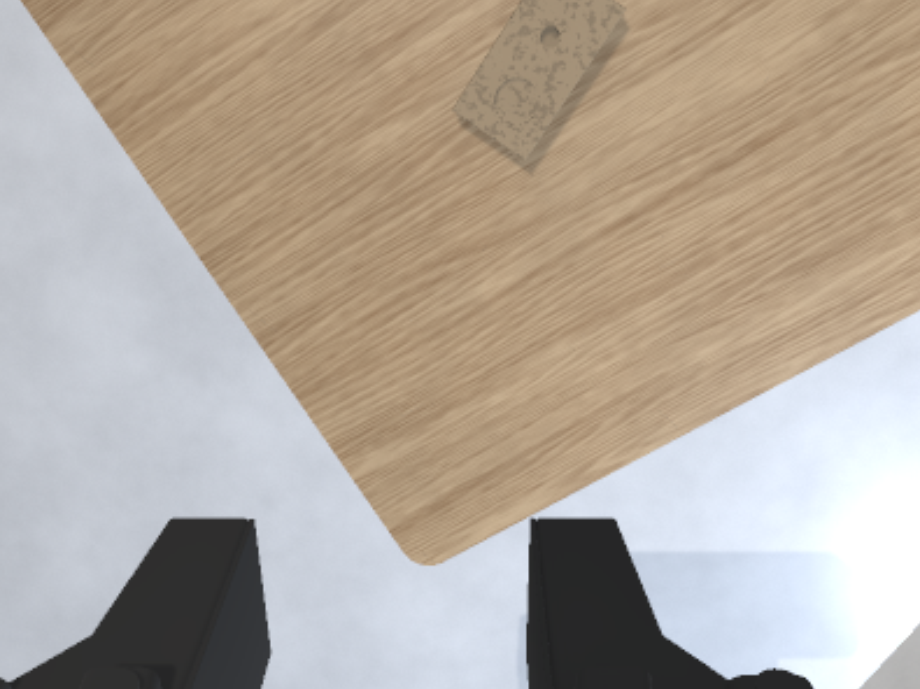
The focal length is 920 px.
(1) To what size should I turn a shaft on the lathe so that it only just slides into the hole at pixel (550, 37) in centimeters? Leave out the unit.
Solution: 0.9
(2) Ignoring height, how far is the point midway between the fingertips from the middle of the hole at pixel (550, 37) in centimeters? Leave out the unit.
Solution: 8.5
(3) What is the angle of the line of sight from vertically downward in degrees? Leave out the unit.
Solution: 16
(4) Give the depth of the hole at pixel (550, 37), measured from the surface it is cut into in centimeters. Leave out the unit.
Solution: 0.7
